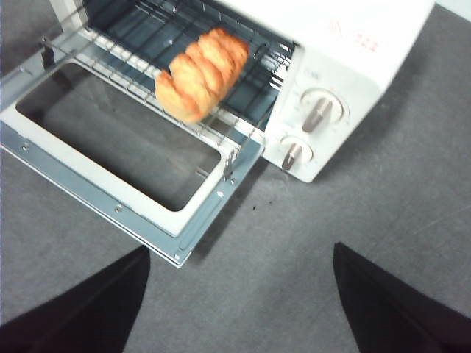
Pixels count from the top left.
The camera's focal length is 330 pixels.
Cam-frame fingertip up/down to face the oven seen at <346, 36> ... up
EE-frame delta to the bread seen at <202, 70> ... 3.8 cm to the left / 5.1 cm up / 22.6 cm forward
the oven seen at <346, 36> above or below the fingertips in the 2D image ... above
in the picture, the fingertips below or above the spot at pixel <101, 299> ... above
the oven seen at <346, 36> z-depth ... 23.6 cm
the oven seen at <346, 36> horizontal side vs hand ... right
